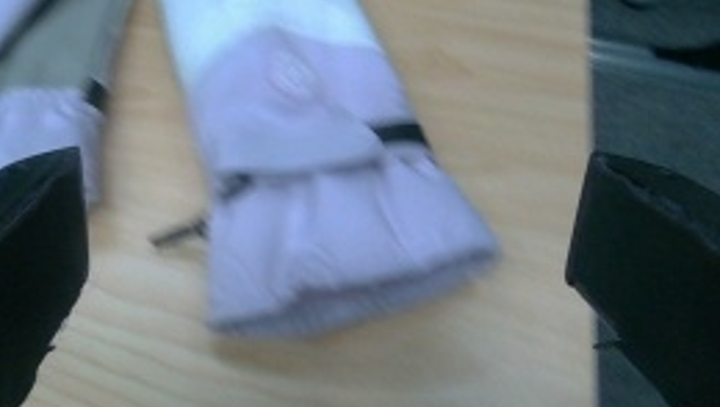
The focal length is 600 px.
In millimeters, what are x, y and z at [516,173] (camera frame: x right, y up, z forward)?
(73, 15, 301)

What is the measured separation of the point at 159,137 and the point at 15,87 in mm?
74

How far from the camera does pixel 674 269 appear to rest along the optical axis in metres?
0.079

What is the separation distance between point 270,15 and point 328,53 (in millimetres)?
36

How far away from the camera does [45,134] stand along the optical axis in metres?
0.251

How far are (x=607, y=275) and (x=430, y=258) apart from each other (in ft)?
0.455

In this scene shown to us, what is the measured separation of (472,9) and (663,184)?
308 millimetres

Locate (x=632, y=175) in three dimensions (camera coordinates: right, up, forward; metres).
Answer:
(0.036, 0.004, 0.087)

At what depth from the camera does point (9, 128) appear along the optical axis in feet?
0.821

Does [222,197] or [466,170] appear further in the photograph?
[466,170]

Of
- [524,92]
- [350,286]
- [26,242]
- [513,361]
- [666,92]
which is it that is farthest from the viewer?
[666,92]

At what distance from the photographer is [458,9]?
369 mm

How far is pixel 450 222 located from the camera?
0.238 m

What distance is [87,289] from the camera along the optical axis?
0.244m

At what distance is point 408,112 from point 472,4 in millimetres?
134

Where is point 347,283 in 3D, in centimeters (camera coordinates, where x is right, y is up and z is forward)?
(-0.5, -2.9, 22.2)

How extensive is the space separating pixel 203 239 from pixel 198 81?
7.5 centimetres

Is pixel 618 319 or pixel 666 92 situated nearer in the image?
pixel 618 319

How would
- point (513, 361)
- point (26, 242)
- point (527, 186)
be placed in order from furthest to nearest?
point (527, 186), point (513, 361), point (26, 242)

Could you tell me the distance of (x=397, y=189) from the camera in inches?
9.70

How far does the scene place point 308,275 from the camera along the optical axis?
0.223m

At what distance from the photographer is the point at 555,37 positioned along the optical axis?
1.182 feet
